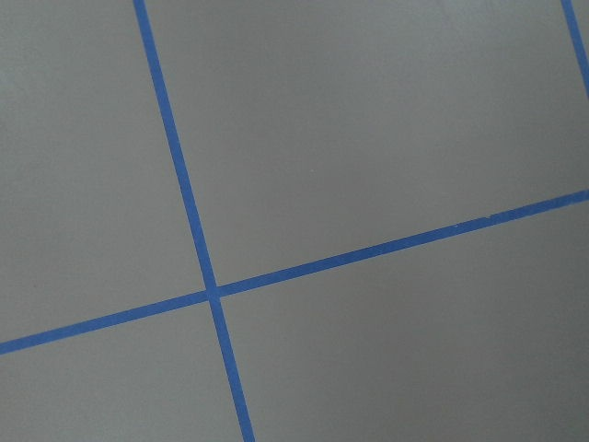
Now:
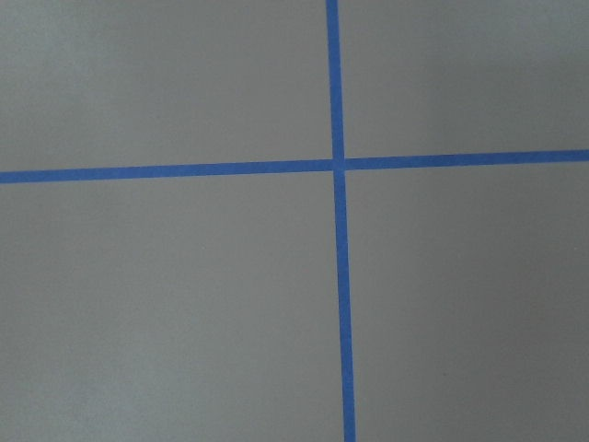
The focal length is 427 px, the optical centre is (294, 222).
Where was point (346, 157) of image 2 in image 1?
[218, 285]
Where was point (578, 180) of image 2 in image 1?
[430, 259]
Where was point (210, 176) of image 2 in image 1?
[94, 331]
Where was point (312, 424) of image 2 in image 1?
out of view
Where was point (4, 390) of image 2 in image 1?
out of view
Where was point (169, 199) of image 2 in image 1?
[60, 361]
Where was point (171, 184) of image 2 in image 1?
[59, 346]
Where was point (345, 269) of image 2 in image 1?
[240, 388]
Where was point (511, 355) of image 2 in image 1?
[409, 432]
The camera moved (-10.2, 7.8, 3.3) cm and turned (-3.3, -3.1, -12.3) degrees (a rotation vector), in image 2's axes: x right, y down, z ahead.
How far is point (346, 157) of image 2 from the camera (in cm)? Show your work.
Match in image 1: (218, 285)
Lens distortion: small
Without the rotation = (218, 285) rotated by (3.3, 3.1, 12.3) degrees = (233, 245)
Shift in x = 233 − 346 = -113 px
Pixels from centre = 233 − 294 = -61 px
Depth = (focal length × move right − pixels from centre × move ahead) ÷ shift = (427 × (-10.2) − (-61) × 3.3) ÷ (-113) = (-4355.4 − (-201.3)) ÷ (-113) = -4154.1 ÷ (-113) = 36.8 cm
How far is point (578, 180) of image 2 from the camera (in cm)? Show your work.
Match in image 1: (430, 259)
Lens distortion: small
Without the rotation = (430, 259) rotated by (3.3, 3.1, 12.3) degrees = (446, 266)
Shift in x = 446 − 578 = -132 px
Pixels from centre = 446 − 294 = 152 px
Depth = (focal length × move right − pixels from centre × move ahead) ÷ shift = (427 × (-10.2) − 152 × 3.3) ÷ (-132) = (-4355.4 − 501.6) ÷ (-132) = -4857 ÷ (-132) = 36.8 cm
